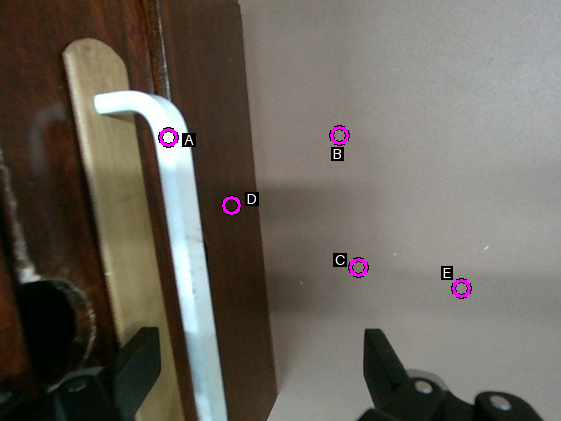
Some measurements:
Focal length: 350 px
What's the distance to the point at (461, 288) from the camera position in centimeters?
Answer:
25.0 centimetres
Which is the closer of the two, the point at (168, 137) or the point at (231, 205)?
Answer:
The point at (168, 137)
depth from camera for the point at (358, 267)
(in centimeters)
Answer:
27.3 centimetres
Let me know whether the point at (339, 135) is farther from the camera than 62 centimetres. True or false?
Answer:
False
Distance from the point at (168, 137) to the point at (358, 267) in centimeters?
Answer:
19.2 centimetres
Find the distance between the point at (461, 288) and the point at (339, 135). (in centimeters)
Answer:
14.3 centimetres
